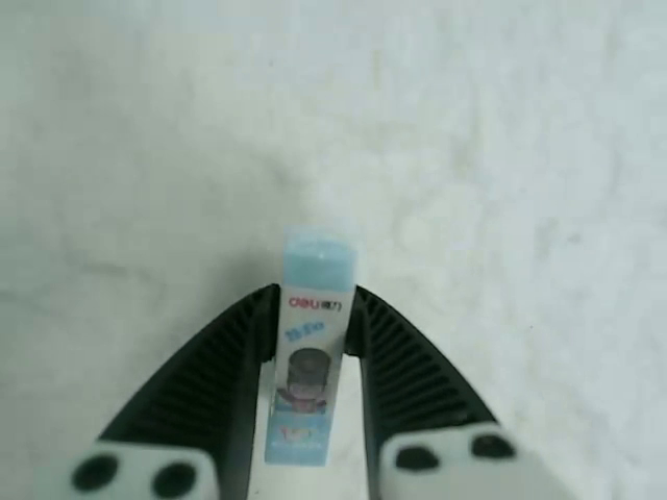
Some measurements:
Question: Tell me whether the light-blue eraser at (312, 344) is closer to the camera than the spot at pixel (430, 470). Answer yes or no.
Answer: no

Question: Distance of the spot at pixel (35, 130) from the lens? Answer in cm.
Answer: Around 14.1 cm.

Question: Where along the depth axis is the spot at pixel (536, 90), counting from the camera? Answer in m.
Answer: It's roughly 0.147 m from the lens.

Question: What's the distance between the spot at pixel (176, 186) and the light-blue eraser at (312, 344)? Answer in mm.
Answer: ~65 mm

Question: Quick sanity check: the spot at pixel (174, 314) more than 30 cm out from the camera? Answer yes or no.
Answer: no

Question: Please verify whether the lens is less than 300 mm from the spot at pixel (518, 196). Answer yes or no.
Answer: yes

